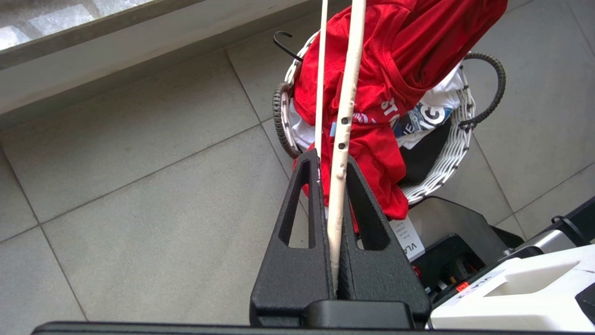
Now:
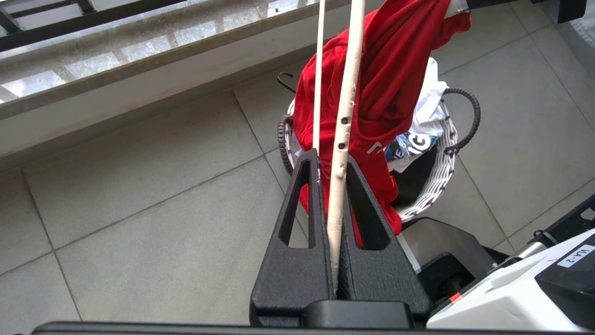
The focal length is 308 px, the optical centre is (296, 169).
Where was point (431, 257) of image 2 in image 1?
[436, 237]
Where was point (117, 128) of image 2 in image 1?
[99, 93]
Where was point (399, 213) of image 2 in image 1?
[406, 193]
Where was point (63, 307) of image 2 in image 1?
[55, 281]
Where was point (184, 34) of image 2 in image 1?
out of view
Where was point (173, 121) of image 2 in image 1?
[160, 86]
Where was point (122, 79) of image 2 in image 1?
[96, 37]
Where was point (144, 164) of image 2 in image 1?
[131, 132]
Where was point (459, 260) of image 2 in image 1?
[466, 242]
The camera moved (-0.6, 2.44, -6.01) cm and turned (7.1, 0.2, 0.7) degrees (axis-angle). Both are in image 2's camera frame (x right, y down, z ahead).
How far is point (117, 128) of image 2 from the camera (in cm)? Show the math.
In image 1: (99, 93)
Lens distortion: small
Without the rotation = (99, 93) rotated by (-7.1, -0.2, -0.7) degrees = (101, 135)
Parallax in x = 101 - 117 = -16 px
Pixels from centre = 101 - 296 = -195 px
Depth = (focal length · move right - pixels from centre · move ahead) / parallax = (308 · (-0.6) - (-195) · (-6.01)) / (-16) = (-184.8 - 1171.95) / (-16) = -1356.75 / (-16) = 84.8 cm
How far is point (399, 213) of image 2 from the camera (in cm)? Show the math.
In image 1: (406, 193)
Lens distortion: small
Without the rotation = (406, 193) rotated by (-7.1, -0.2, -0.7) degrees = (407, 231)
Parallax in y = 231 - 213 = 18 px
Pixels from centre = 231 - 169 = 62 px
Depth = (focal length · move down - pixels from centre · move ahead) / parallax = (308 · 2.44 - 62 · (-6.01)) / 18 = (751.52 - (-372.62)) / 18 = 1124.14 / 18 = 62.5 cm
